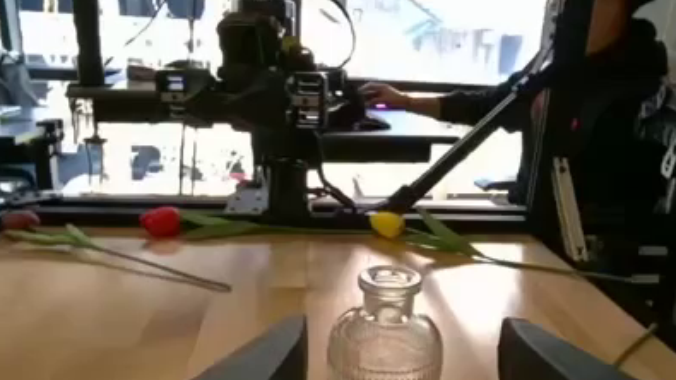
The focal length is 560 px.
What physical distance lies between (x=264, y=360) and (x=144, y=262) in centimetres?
62.6

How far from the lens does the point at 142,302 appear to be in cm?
56.5

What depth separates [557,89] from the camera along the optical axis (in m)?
0.793

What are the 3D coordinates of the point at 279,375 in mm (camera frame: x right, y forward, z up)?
(-8, 77, -26)

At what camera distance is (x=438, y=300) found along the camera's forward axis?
1.956 ft

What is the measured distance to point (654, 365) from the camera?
480 millimetres

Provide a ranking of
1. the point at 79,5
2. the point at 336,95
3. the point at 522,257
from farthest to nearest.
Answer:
the point at 79,5 → the point at 522,257 → the point at 336,95

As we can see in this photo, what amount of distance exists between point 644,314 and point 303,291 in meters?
0.373

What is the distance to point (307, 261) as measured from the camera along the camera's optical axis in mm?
692

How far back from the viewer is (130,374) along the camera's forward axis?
1.446 feet

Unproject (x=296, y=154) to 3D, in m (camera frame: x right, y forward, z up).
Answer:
(-0.054, 0.754, 0.045)

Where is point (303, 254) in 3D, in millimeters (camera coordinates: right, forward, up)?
(-43, 711, -84)

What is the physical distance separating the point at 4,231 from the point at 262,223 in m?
0.338

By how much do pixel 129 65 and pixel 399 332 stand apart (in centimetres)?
119.1

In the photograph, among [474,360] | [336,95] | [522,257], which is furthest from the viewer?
[522,257]

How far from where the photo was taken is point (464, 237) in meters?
0.816

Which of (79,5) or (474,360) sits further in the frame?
(79,5)

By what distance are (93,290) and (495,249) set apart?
51.5cm

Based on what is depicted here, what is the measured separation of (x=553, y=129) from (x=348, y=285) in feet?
1.325

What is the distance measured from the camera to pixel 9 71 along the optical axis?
294.2 centimetres

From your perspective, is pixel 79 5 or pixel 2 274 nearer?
pixel 2 274

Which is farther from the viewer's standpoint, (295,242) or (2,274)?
(295,242)

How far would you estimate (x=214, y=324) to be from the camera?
0.526 meters
